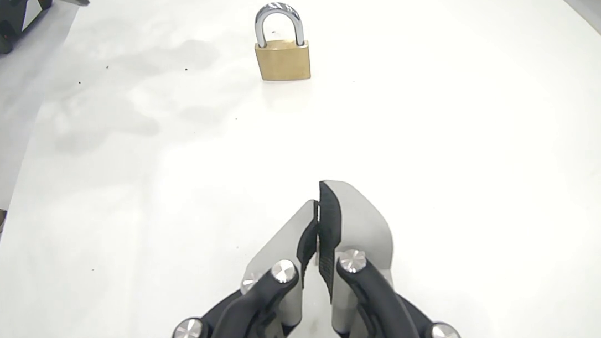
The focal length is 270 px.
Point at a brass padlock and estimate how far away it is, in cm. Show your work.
Pixel: (280, 58)
Endpoints: (278, 3), (284, 80)
Size in pixels = sqrt((284 - 278)^2 + (80 - 3)^2) = 77 px
Real size: about 6.1 cm
Depth = focal length * real size / size in pixels = 270 * 6.1 / 77 = 21.4 cm
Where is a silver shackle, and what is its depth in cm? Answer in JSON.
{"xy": [273, 8], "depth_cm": 18.9}
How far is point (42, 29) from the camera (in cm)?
140.0
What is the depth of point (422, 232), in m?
0.17
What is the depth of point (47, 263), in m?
0.18
